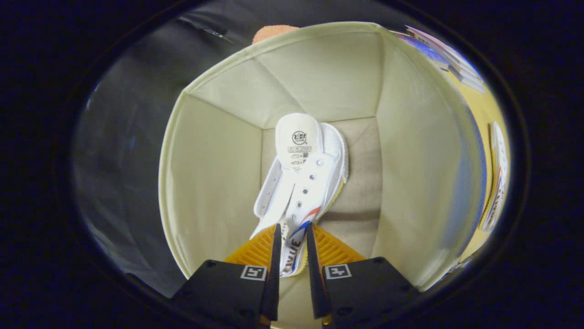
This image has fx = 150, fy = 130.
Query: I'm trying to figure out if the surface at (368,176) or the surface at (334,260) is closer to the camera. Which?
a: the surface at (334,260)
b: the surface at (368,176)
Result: a
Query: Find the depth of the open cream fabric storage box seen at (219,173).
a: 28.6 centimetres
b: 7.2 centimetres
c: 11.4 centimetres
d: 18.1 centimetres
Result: d
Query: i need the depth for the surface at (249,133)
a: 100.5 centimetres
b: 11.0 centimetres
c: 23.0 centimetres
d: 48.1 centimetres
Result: c
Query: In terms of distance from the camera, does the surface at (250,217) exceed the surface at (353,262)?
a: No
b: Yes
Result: b
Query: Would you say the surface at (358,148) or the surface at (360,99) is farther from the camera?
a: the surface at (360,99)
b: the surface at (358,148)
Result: b
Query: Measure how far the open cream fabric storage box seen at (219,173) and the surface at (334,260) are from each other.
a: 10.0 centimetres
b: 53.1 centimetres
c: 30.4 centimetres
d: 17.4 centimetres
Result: d
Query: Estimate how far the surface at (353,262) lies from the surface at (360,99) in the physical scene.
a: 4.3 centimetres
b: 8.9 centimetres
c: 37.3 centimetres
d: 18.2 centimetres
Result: d
